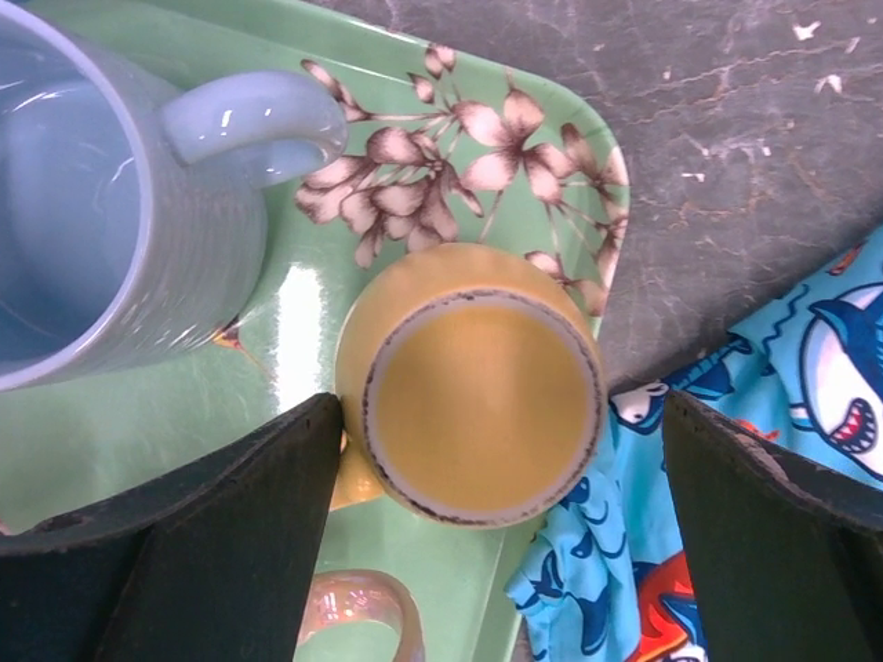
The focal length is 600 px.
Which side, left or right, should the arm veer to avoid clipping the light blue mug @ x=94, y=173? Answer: right
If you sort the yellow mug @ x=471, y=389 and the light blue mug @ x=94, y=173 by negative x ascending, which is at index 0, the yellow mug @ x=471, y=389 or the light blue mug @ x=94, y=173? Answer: the yellow mug
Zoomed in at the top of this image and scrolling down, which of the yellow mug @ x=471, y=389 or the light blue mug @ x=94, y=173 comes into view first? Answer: the light blue mug
